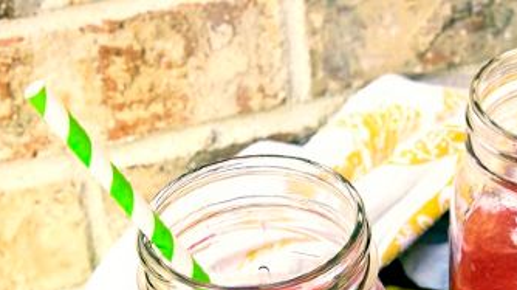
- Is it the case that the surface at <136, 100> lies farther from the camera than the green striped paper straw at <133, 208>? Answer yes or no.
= yes
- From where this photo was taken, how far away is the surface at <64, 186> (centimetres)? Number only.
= 79.2
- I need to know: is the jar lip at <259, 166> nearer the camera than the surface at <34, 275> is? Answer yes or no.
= yes
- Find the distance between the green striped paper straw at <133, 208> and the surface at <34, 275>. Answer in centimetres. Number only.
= 29.0
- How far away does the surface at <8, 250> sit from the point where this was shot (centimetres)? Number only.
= 80.5
